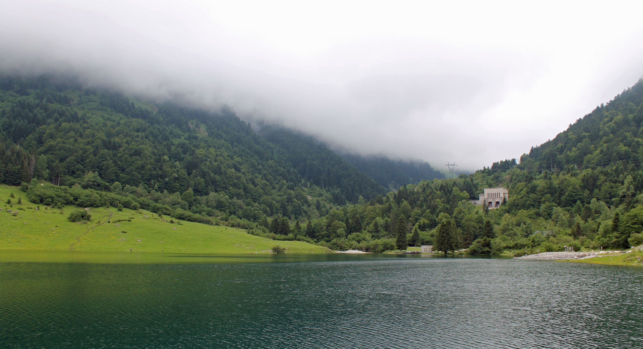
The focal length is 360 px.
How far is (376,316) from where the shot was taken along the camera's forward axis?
4269 cm

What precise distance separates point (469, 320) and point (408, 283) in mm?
30000

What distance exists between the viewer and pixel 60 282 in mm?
59406

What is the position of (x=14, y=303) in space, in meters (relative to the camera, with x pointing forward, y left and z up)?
(44.44, 37.62, -15.72)

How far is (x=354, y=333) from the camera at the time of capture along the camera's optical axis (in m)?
36.1

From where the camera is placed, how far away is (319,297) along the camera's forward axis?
182 ft

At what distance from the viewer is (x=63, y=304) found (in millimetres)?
44688

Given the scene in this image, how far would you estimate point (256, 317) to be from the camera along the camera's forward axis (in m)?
41.9

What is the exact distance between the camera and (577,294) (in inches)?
2160

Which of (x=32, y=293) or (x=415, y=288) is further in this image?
(x=415, y=288)

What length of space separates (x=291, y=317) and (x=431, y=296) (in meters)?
24.2

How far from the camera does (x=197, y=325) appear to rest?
38.1 meters

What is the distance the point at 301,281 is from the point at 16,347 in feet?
158

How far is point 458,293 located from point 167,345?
43897mm

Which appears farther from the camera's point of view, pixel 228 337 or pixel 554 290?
pixel 554 290

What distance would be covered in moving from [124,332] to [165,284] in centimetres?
2825

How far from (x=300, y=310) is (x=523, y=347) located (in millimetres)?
25008

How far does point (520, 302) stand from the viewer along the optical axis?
1966 inches

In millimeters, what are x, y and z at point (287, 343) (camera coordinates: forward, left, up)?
(32938, 3068, -15328)

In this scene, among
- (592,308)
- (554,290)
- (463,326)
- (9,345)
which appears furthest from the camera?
(554,290)

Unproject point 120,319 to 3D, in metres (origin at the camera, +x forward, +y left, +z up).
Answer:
(39.19, 21.75, -15.69)

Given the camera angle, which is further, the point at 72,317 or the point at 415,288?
the point at 415,288

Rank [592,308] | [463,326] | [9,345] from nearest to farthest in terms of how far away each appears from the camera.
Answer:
[9,345] → [463,326] → [592,308]
